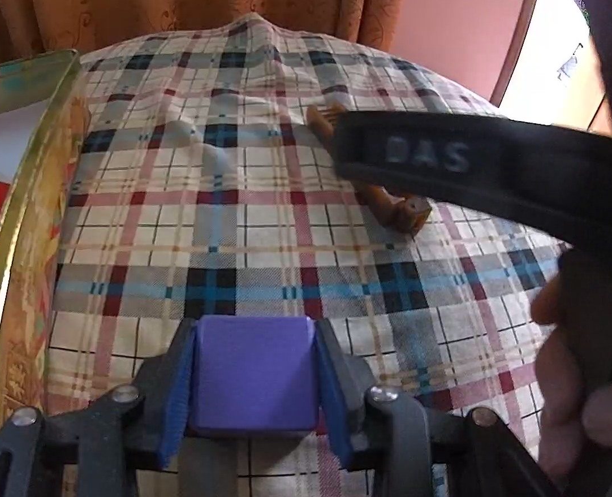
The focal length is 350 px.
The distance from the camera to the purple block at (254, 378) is 3.9 inches.
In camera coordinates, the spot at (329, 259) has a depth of 6.1 inches.
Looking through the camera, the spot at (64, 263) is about 5.2 inches away.
